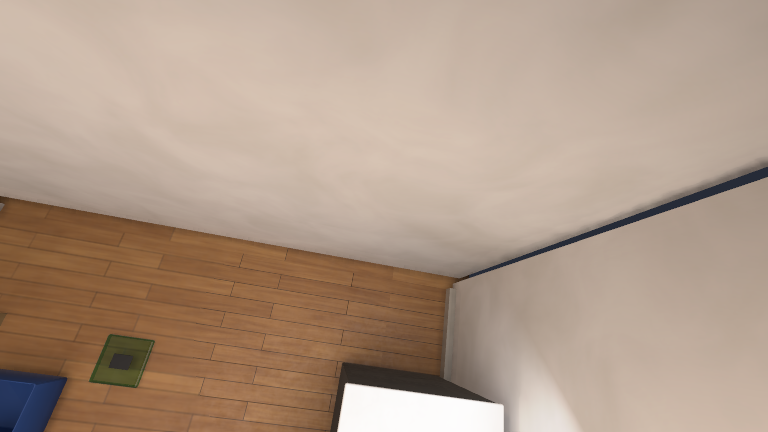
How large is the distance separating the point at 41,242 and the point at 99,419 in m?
1.194

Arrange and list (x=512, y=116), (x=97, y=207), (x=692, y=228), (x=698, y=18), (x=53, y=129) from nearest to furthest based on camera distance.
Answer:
1. (x=698, y=18)
2. (x=512, y=116)
3. (x=692, y=228)
4. (x=53, y=129)
5. (x=97, y=207)

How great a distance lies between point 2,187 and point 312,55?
2511mm

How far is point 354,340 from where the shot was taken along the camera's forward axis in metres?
2.157

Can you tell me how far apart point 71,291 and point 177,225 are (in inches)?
28.29

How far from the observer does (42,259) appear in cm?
200.9

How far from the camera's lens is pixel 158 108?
0.862 meters

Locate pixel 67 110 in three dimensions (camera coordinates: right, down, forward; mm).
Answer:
(-958, -319, 942)

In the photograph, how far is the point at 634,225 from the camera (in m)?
0.974

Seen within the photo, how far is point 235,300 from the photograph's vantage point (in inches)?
83.32

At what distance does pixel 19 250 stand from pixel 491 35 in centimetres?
297.7

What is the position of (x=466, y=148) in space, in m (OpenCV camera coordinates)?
(0.219, -0.179, 0.827)

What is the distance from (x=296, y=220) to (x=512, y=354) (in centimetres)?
125.3

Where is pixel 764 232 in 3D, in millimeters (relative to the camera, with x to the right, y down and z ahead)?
(816, 35, 668)

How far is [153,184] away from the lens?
1.443 metres

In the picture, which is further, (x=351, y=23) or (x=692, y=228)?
(x=692, y=228)

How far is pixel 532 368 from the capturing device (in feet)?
4.311

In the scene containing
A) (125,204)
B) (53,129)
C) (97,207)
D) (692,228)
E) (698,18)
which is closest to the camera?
(698,18)

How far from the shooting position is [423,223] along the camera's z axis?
1.405 metres

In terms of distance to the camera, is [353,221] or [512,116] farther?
[353,221]

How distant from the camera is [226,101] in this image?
0.789 m

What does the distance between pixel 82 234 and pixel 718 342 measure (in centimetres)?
312.1

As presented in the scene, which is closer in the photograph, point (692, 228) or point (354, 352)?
point (692, 228)
